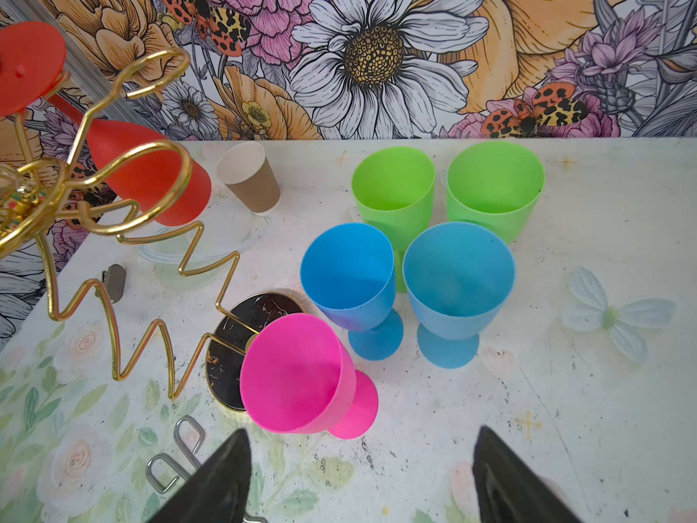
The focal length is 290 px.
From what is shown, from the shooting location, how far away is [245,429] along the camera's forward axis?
36.9 cm

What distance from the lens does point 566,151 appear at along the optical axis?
1.497 ft

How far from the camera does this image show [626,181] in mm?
406

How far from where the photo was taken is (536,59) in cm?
42.1

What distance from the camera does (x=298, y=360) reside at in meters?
0.28

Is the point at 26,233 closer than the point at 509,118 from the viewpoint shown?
Yes

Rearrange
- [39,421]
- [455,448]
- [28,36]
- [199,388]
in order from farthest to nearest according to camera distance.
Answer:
[39,421], [199,388], [455,448], [28,36]

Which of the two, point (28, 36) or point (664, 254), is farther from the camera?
point (664, 254)

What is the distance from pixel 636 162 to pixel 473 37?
293mm

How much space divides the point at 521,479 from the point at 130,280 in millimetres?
660

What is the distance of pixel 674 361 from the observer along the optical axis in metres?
0.29

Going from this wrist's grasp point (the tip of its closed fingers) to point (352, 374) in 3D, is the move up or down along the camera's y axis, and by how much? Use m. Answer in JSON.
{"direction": "down", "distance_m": 0.035}

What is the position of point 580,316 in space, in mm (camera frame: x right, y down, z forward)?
(278, 62, 335)

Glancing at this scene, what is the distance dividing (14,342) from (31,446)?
0.713 ft

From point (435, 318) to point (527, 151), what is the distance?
0.17 m

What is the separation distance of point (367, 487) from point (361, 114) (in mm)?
562

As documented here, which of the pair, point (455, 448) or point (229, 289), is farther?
point (229, 289)

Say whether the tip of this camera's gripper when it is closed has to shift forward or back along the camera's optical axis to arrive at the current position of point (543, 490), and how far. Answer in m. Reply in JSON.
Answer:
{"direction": "back", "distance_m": 0.029}

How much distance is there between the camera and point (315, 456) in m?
0.33

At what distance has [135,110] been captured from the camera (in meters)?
0.76

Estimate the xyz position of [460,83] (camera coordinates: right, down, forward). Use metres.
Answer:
(0.182, -0.268, 0.478)

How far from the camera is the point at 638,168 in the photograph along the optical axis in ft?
1.35

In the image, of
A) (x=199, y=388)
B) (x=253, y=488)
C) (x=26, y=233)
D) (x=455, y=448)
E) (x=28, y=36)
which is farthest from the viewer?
(x=199, y=388)

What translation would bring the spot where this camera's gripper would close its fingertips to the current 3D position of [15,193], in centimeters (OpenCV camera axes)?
(-17.8, -8.9, 7.3)

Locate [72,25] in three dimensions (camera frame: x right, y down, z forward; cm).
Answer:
(-52.5, -42.3, 61.0)

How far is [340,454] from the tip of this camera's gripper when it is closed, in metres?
0.28

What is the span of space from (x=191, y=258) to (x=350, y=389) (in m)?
0.43
